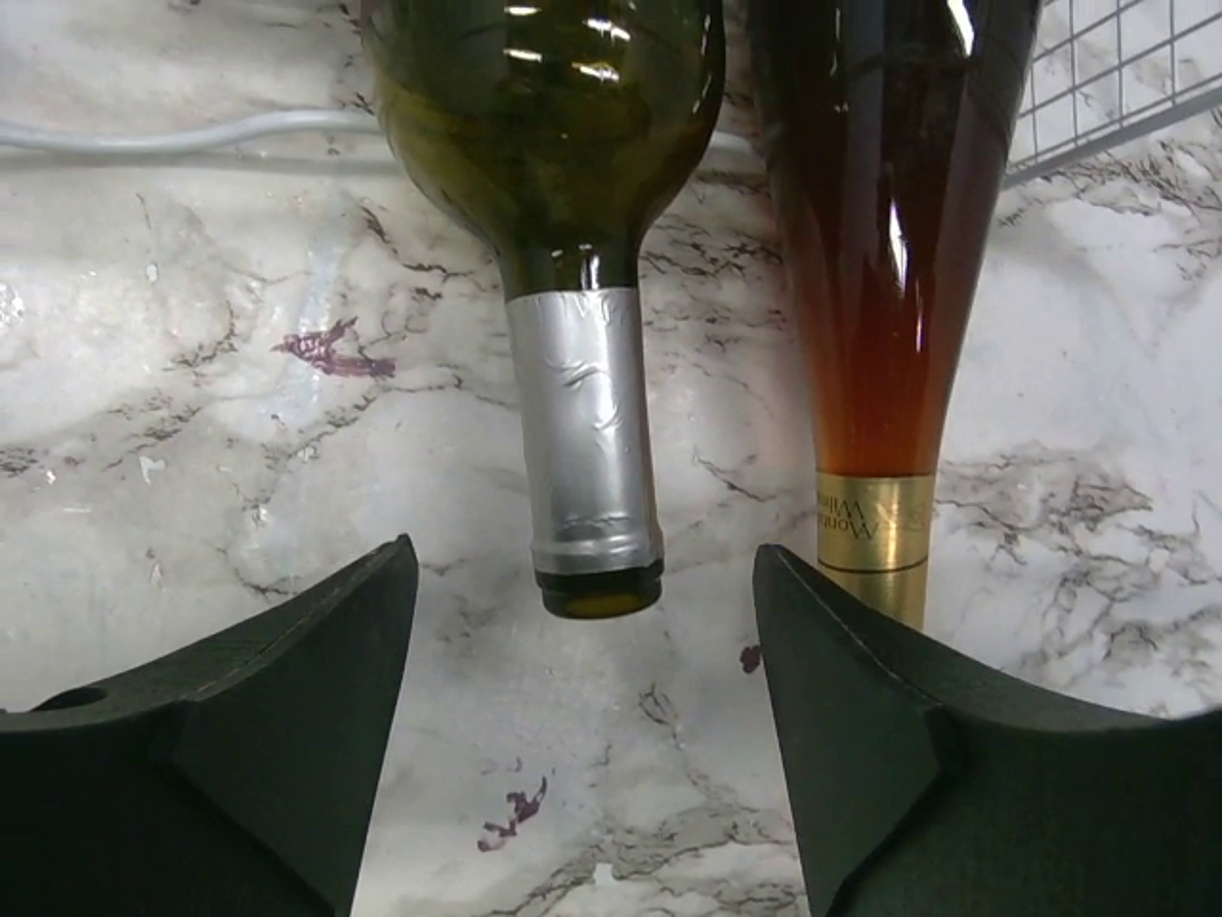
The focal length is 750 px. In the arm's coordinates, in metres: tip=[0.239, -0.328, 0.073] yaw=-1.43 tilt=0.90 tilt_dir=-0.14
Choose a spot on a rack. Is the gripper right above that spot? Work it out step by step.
Rack: pixel (1121, 67)
Where the gripper would land: (575, 558)
Offset right in the image ≈ 0.213 m
Offset up in the image ≈ 0.157 m
Image right, in the arm's axes = (cos(yaw), sin(yaw)) = (cos(-1.43), sin(-1.43)) = (0.140, -0.990)
Image up, in the arm's axes = (-sin(yaw), cos(yaw)) = (0.990, 0.140)
Move = offset right · image right + offset up · image up = 0.213 · (0.140, -0.990) + 0.157 · (0.990, 0.140) = (0.185, -0.189) m
Goal = tip + move = (0.239, -0.328) + (0.185, -0.189) = (0.424, -0.517) m
Distance to move = √(0.185² + (-0.189)²) = 0.264 m
Lined up (within 0.02 m)? 0.264 ≥ 0.02, so no
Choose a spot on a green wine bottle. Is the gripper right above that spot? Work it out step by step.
Green wine bottle: pixel (554, 123)
Where the gripper would land: (575, 558)
Offset right in the image ≈ -0.006 m
Offset up in the image ≈ 0.084 m
Image right, in the arm's axes = (cos(yaw), sin(yaw)) = (cos(-1.43), sin(-1.43)) = (0.140, -0.990)
Image up, in the arm's axes = (-sin(yaw), cos(yaw)) = (0.990, 0.140)
Move = offset right · image right + offset up · image up = -0.006 · (0.140, -0.990) + 0.084 · (0.990, 0.140) = (0.082, 0.018) m
Goal = tip + move = (0.239, -0.328) + (0.082, 0.018) = (0.321, -0.310) m
Distance to move = √(0.082² + 0.018²) = 0.084 m
Lined up (within 0.02 m)? 0.084 ≥ 0.02, so no
